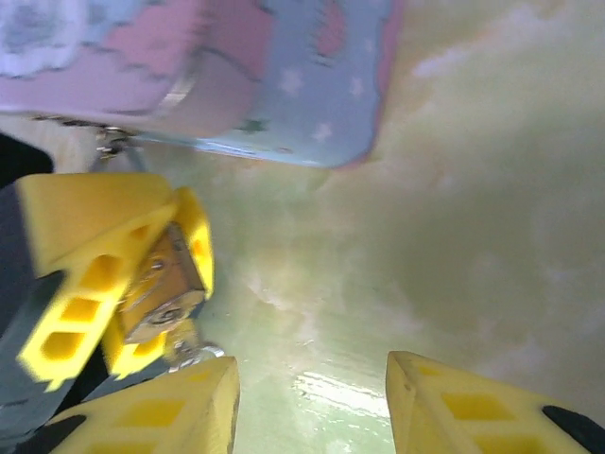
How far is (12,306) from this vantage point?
0.291 feet

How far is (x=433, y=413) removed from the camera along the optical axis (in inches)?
2.46

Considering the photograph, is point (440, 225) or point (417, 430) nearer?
point (417, 430)

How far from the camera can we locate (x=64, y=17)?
0.308 feet

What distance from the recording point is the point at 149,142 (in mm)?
197

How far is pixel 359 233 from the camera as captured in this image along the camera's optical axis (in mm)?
124

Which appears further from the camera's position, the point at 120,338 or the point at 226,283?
the point at 226,283

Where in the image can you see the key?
(195,354)

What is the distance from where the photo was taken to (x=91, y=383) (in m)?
0.121

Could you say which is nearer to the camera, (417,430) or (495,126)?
(417,430)

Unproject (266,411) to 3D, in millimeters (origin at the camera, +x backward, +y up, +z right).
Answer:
(-145, -73, -15)

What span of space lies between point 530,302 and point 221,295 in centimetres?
11.6

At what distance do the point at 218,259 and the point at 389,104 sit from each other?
0.096 m

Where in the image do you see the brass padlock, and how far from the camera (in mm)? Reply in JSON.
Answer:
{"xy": [163, 288], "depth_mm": 103}

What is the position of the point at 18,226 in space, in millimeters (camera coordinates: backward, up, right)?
(-96, 0, -76)

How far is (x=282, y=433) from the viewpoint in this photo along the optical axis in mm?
140

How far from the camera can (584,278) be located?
0.089 metres

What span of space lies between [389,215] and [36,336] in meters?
0.104

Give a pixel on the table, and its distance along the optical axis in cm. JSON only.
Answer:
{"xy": [473, 188], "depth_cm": 10.4}

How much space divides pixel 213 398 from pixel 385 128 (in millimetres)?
93
